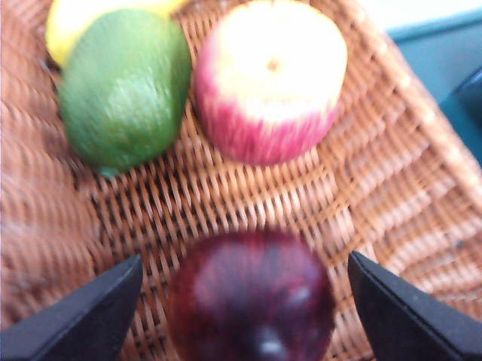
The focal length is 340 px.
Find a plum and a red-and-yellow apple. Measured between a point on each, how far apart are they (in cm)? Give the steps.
Plum: at (252, 296), depth ≈ 10.8 cm
Red-and-yellow apple: at (271, 78), depth ≈ 14.0 cm
Difference in the image plane ≈ 7.9 cm
Depth difference = 14.0 - 10.8 = 3.2 cm
Total distance = sqrt(difference in the image plane^2 + depth difference^2) = sqrt(7.9^2 + 3.2^2) = 8.5 cm
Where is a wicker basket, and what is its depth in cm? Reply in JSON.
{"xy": [391, 188], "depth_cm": 17.2}
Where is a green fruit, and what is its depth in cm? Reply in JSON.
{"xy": [125, 87], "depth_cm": 14.5}
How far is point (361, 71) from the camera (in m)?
0.18
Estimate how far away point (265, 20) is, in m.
0.15
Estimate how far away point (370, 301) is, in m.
0.10
